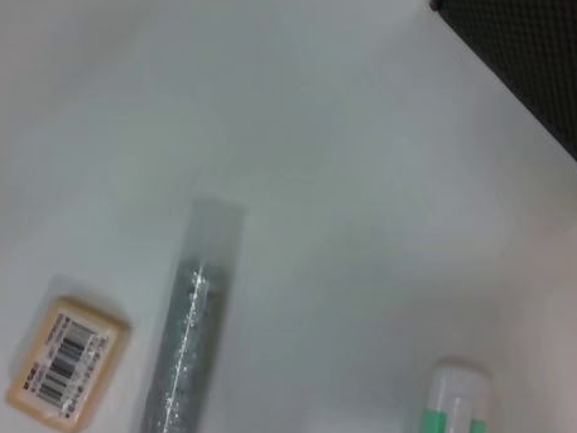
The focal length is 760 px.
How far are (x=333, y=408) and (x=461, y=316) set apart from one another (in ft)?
0.143

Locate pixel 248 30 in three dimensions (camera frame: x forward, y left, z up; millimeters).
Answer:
(228, 12, 55)

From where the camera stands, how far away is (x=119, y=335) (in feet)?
0.698

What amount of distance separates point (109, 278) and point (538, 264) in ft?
0.400

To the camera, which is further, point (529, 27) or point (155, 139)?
point (155, 139)

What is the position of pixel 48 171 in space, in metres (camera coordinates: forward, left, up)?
(0.228, 0.072, 0.014)

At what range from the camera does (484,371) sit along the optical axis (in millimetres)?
213

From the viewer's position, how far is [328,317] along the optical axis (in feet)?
0.713

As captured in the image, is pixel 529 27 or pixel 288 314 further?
pixel 288 314

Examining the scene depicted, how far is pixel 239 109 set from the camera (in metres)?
0.225

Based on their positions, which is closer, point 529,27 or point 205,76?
point 529,27

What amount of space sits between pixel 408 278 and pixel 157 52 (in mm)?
100

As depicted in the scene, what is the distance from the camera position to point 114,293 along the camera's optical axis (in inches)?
8.76

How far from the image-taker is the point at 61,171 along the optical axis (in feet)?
0.747

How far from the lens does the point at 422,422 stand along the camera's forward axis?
211 mm

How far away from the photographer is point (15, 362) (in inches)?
8.76

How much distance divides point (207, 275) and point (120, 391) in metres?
0.042

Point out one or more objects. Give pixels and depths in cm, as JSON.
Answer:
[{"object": "pen holder", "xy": [566, 17], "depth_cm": 16.5}, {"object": "grey stick", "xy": [182, 383], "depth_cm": 20.8}, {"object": "eraser", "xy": [67, 360], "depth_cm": 21.1}]
